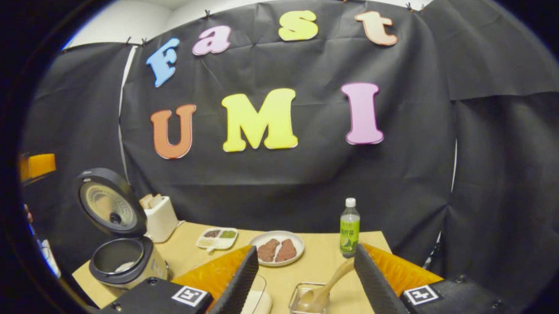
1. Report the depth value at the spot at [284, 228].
88.4 cm.
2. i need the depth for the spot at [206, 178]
93.0 cm.
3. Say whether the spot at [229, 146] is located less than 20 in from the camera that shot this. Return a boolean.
False
